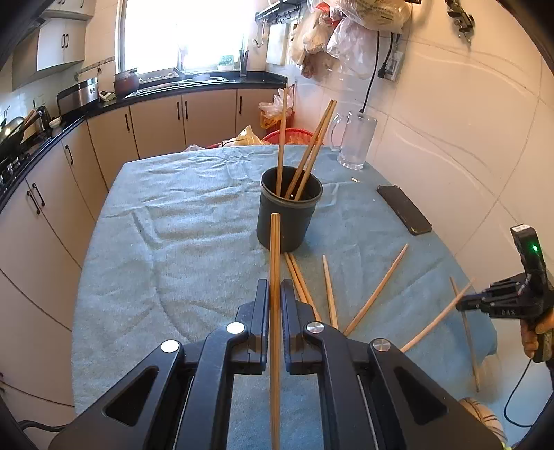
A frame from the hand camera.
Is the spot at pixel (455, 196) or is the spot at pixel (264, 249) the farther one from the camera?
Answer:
That would be the spot at pixel (455, 196).
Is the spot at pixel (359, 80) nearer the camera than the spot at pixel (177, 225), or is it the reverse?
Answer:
The spot at pixel (177, 225) is nearer.
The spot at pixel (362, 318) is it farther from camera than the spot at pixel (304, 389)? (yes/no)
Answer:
yes
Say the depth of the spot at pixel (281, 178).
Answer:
Close to 11.2 inches.
